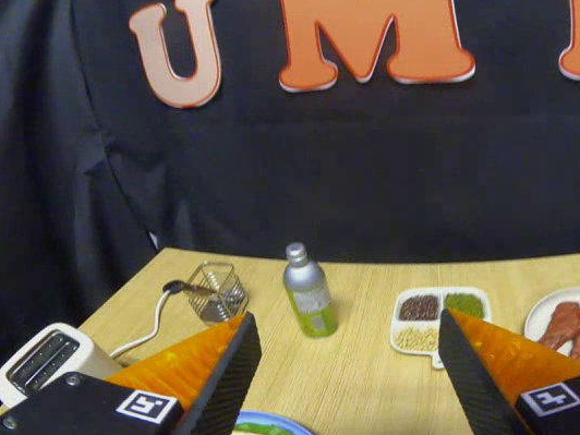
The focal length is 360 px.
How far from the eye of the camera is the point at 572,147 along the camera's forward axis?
46.8cm

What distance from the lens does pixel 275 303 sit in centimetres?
67.0

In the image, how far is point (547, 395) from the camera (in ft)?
0.21

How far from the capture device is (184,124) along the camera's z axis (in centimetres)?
84.7

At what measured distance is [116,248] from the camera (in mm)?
1123

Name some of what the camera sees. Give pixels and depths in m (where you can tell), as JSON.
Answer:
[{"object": "green-labelled bottle", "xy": [309, 292], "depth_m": 0.495}, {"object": "wire basket", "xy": [216, 290]}, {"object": "white toaster", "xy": [46, 362]}, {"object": "wooden table", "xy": [365, 394], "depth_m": 0.435}]

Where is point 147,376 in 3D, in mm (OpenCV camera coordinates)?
(-48, 60, 100)

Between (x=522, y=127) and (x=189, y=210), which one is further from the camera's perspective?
(x=189, y=210)

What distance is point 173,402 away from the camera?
80 mm

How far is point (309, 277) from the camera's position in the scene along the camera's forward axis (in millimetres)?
491

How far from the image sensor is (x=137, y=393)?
8.2 centimetres

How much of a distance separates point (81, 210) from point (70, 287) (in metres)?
0.29

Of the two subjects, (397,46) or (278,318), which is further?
(278,318)

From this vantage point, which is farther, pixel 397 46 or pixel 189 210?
pixel 189 210

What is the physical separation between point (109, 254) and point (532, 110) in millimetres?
1255

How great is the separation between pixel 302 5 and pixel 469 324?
62.8 cm

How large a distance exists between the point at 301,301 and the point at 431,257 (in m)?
0.37

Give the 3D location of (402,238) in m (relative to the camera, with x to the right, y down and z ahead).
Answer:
(0.239, 0.055, 0.738)
